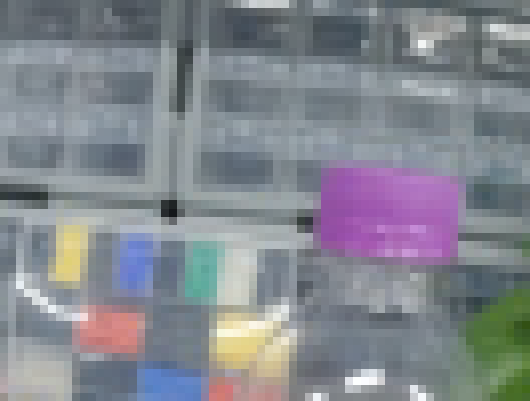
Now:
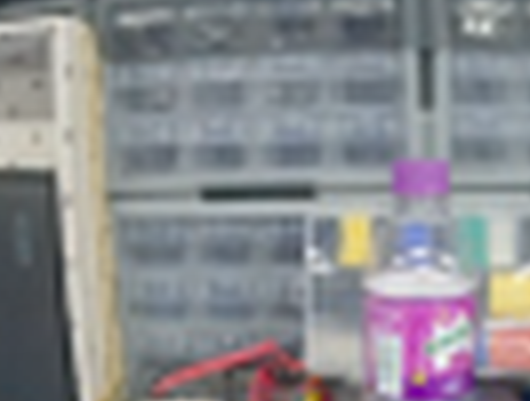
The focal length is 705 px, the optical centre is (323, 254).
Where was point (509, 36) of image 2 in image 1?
[287, 36]
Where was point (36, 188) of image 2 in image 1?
out of view
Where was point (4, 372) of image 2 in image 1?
out of view
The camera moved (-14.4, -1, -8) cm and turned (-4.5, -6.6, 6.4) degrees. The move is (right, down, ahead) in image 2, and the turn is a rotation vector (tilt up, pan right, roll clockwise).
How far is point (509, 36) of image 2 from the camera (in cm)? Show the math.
Match in image 1: (287, 36)
Lens distortion: too large to triangulate
Estimated depth ~ 55.1 cm
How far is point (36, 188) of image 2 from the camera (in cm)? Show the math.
Match in image 1: out of view, so can't triangulate
Estimated depth ~ 50.8 cm
